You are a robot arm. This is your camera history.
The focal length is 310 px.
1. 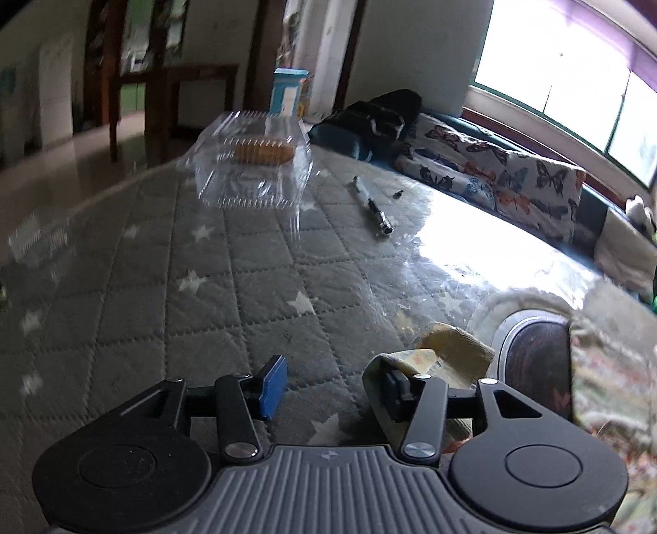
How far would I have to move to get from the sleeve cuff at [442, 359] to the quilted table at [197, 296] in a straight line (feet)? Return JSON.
{"answer_ft": 0.6}
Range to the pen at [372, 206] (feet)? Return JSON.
{"answer_ft": 1.1}
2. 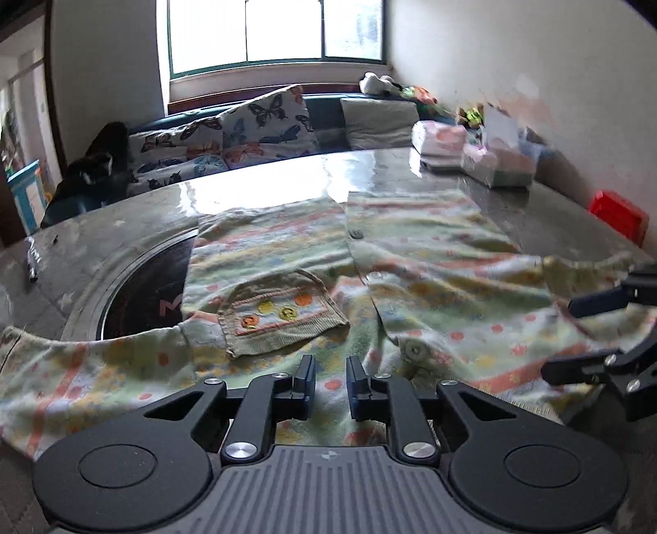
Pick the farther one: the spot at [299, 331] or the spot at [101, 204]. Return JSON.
{"answer": "spot at [101, 204]"}
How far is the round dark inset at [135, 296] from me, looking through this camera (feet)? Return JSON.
{"answer_ft": 0.8}
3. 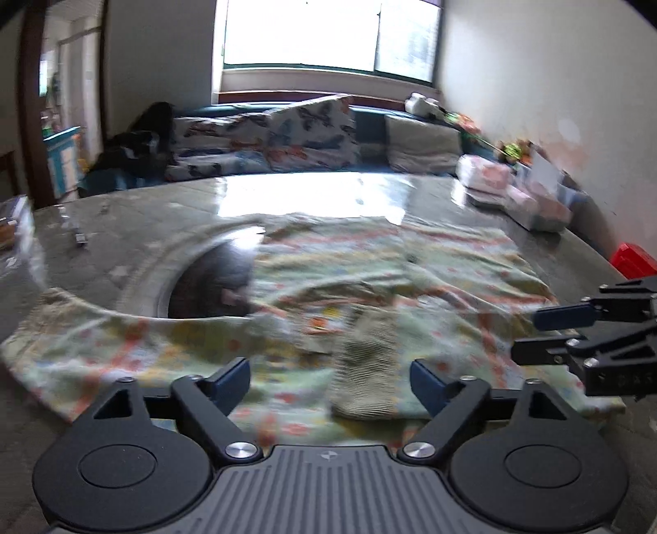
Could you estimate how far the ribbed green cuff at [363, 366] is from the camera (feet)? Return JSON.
{"answer_ft": 0.6}
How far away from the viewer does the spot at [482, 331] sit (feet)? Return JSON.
{"answer_ft": 0.7}
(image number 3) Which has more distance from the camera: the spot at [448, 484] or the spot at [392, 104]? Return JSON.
{"answer": "spot at [392, 104]"}
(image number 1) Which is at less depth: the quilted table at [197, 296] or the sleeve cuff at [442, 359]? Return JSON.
{"answer": "sleeve cuff"}
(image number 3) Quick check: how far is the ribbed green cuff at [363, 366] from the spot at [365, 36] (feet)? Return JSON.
{"answer_ft": 10.1}
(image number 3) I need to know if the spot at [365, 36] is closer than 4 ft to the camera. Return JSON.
{"answer": false}
